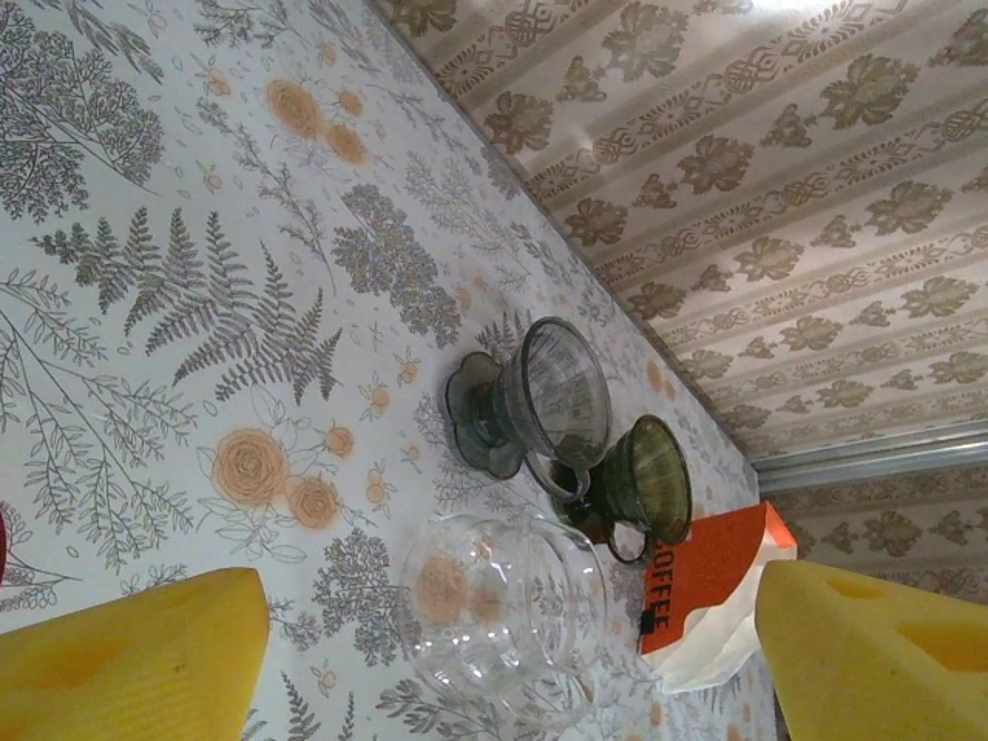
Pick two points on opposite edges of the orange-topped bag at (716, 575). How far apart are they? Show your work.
True size ≈ 18.4 cm
Opposite edges: (669, 693), (743, 508)
Size in the image = √((743 - 669)² + (693 - 508)²) = 199 px
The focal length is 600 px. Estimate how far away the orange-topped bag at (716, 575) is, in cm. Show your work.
Depth = focal length · true size / size in the image = 600 · 18.4 / 199 = 55.5 cm
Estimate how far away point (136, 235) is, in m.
0.292
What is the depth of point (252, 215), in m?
0.347
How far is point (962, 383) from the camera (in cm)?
76.5
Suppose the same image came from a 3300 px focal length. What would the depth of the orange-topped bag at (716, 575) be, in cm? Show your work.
Depth = focal length · true size / size in the image = 3300 · 18.4 / 199 = 305.1 cm
